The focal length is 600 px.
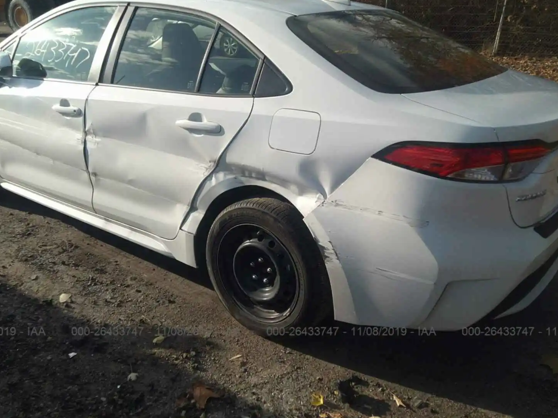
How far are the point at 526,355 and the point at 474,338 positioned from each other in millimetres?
268

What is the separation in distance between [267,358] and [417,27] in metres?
2.23

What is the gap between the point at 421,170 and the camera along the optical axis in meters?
2.48

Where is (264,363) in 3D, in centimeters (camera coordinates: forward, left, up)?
(299, 7, -76)

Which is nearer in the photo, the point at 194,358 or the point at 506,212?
the point at 506,212

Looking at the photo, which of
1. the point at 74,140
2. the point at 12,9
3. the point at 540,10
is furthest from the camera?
the point at 12,9

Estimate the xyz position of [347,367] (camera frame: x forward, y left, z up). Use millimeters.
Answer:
(2991, -334, -780)

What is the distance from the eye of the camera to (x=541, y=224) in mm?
2721

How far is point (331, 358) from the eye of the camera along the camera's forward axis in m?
3.06

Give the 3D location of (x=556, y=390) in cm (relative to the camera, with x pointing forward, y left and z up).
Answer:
(282, -127, -83)

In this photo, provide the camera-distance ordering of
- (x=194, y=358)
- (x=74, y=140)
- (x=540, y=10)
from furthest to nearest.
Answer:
(x=540, y=10) → (x=74, y=140) → (x=194, y=358)

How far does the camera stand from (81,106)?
3662 millimetres

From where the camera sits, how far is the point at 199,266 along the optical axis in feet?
11.1

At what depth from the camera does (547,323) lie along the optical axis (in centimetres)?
336

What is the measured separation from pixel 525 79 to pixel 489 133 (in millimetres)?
1115

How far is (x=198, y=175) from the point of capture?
3142mm

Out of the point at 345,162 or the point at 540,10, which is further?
the point at 540,10

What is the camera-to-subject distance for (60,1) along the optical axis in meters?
16.0

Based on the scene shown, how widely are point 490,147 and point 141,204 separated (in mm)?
1967

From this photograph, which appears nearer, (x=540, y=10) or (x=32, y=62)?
(x=32, y=62)

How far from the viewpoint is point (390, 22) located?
11.9 feet

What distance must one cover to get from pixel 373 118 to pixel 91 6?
7.55 ft

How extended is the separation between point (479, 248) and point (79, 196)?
8.32 feet
